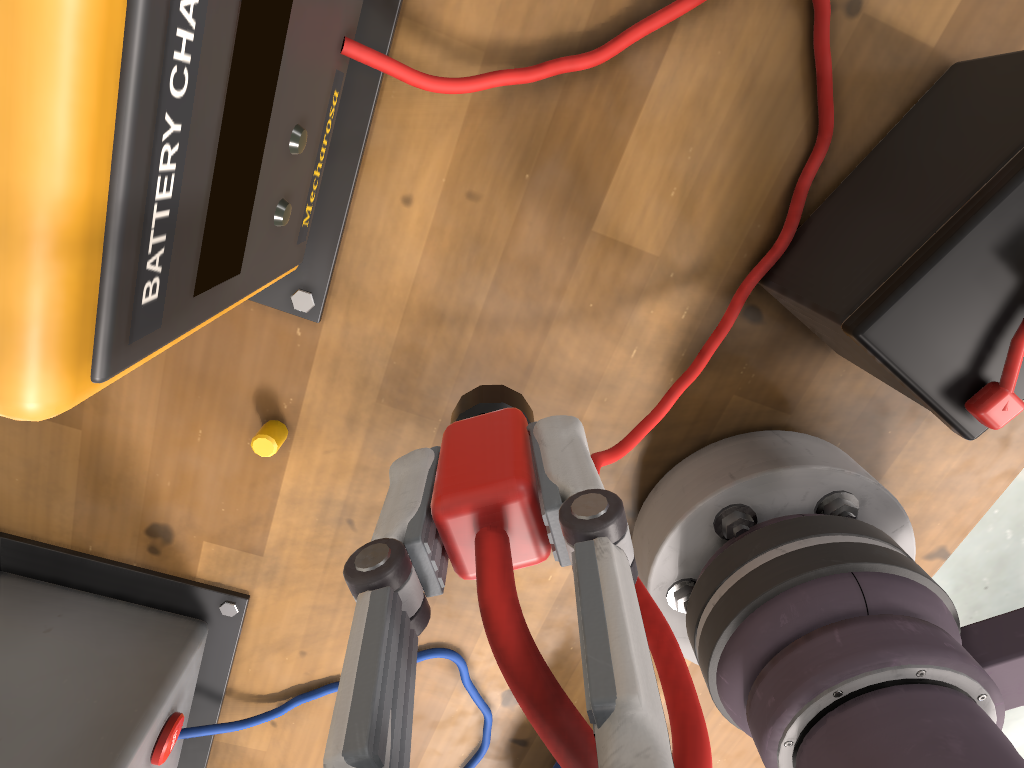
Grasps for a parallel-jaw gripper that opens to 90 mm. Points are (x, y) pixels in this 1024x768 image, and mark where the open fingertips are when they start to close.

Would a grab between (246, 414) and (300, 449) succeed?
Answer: Yes

